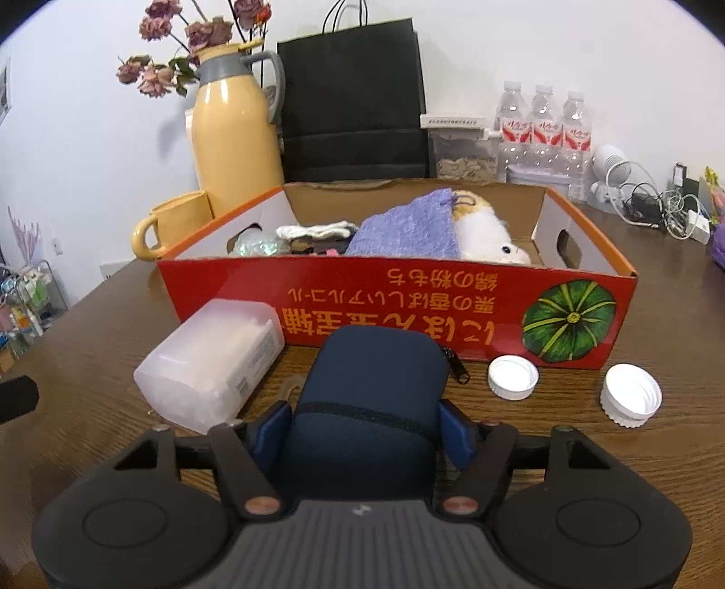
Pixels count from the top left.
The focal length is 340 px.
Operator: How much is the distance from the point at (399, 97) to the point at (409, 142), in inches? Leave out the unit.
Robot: 3.2
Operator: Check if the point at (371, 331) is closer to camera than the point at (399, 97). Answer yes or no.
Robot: Yes
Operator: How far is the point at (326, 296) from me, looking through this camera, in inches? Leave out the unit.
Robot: 7.9
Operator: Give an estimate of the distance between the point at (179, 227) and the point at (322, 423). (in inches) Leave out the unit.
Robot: 16.9
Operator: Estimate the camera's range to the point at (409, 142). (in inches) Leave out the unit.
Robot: 19.2
